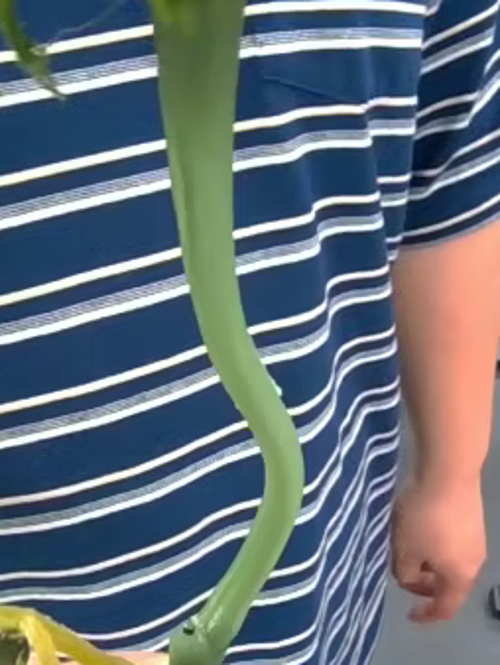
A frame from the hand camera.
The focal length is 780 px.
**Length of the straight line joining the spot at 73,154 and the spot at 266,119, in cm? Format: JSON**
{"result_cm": 7.9}

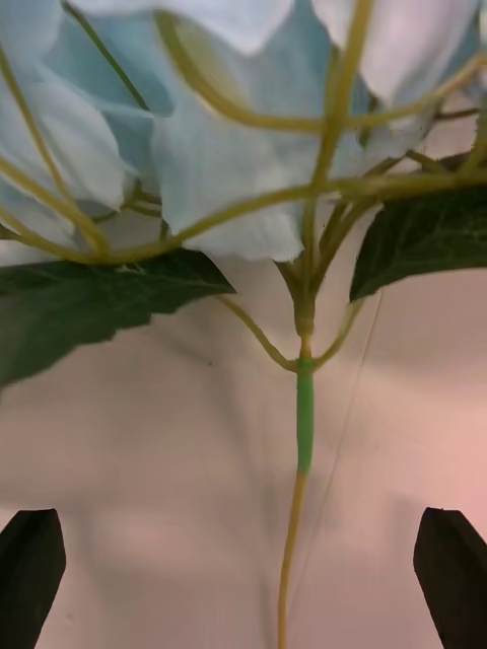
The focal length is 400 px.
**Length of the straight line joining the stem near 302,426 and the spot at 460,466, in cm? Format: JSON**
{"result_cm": 5.7}

